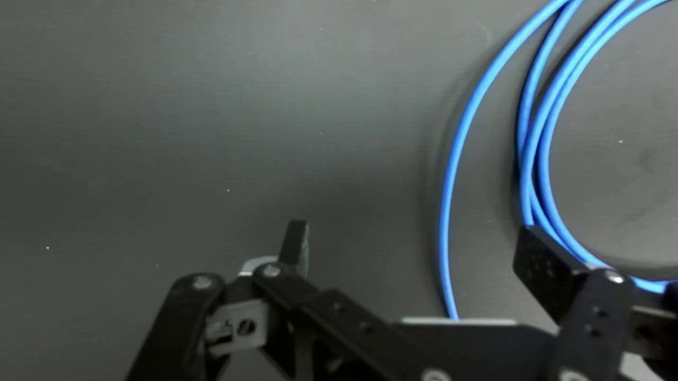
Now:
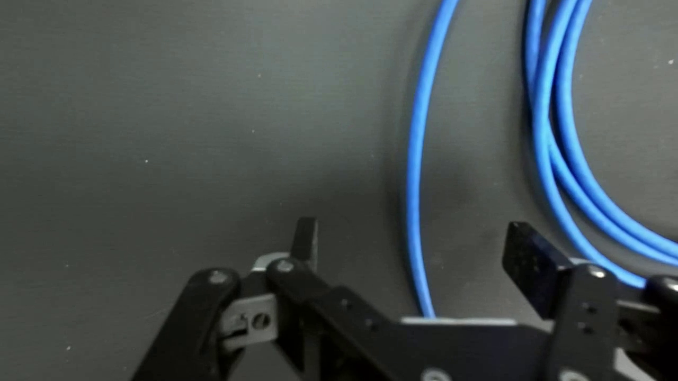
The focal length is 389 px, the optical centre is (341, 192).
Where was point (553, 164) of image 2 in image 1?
[533, 209]
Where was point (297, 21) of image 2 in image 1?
[352, 97]
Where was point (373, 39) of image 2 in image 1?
[407, 113]
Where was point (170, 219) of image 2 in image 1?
[243, 235]
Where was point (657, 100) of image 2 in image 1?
[610, 167]
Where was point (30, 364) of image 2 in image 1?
[120, 341]
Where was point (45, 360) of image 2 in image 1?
[132, 338]
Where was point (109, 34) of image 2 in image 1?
[211, 98]
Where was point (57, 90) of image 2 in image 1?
[167, 136]
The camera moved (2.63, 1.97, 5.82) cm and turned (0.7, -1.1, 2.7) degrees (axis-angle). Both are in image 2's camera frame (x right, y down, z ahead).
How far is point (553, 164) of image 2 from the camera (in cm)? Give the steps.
In image 1: (533, 209)
Lens distortion: small
Corrected for the turn = (533, 209) rotated by (-0.7, 1.1, -2.7) degrees = (543, 205)
Parallax in y = 205 - 164 = 41 px
Pixels from centre = 205 - 192 = 13 px
Depth = (focal length × move down - pixels from centre × move ahead) / parallax = (389 × 1.97 - 13 × 5.82) / 41 = (766.33 - 75.66) / 41 = 690.67 / 41 = 16.8 cm
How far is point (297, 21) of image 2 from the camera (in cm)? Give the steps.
In image 1: (352, 97)
Lens distortion: small
Corrected for the turn = (352, 97) rotated by (-0.7, 1.1, -2.7) degrees = (355, 101)
Parallax in y = 101 - 21 = 80 px
Pixels from centre = 101 - 192 = -91 px
Depth = (focal length × move down - pixels from centre × move ahead) / parallax = (389 × 1.97 - (-91) × 5.82) / 80 = (766.33 - (-529.62)) / 80 = 1295.95 / 80 = 16.2 cm
